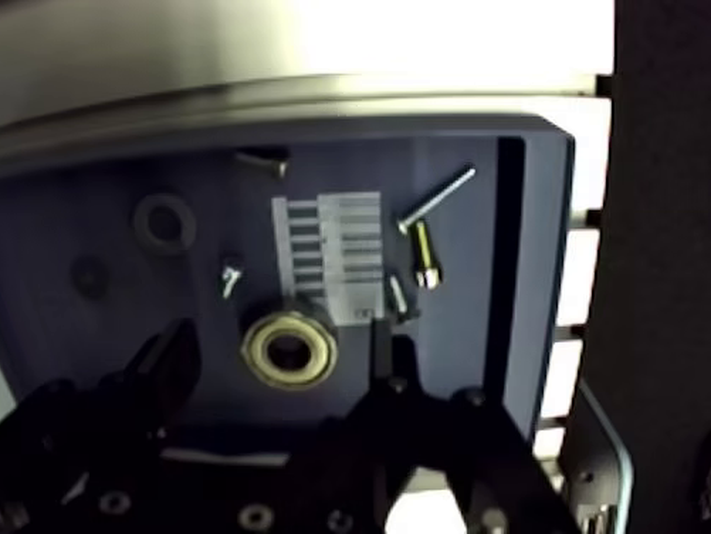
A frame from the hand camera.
- Compute the depth difference, the spot at pixel (700, 391) minus the spot at pixel (30, 101).
1: 48.7 inches 2: 99.6 inches
- 1: 48.7 inches
- What's the depth to the spot at pixel (277, 236)?
1: 7.1 inches 2: 14.3 inches
- 1: 7.1 inches
- How far is the spot at pixel (700, 391) from the spot at pixel (101, 252)?
1: 31.0 inches 2: 67.8 inches 3: 20.9 inches 4: 45.8 inches
- 2: 67.8 inches
- Is it the spot at pixel (100, 58) or the spot at pixel (515, 497) that's farther from the camera?
1: the spot at pixel (515, 497) 2: the spot at pixel (100, 58)
- 2: the spot at pixel (100, 58)
- Work out how far the spot at pixel (36, 178) is from the camera's viewpoint.
1: 3.7 inches 2: 6.7 inches
- 2: 6.7 inches
- how far between the spot at pixel (30, 101) and the spot at pixel (515, 497)
1: 5.0 inches 2: 3.2 inches 3: 7.7 inches 4: 11.8 inches
- 3: 7.7 inches
- I need the actual distance from the spot at pixel (277, 236) to the spot at pixel (36, 178), not the on-screen one.
1: 1.7 inches 2: 3.7 inches 3: 17.2 inches 4: 7.9 inches
- 2: 3.7 inches
- Can you tell if the spot at pixel (101, 252) is more than 10 inches away from the camera?
1: No 2: Yes
- 1: No
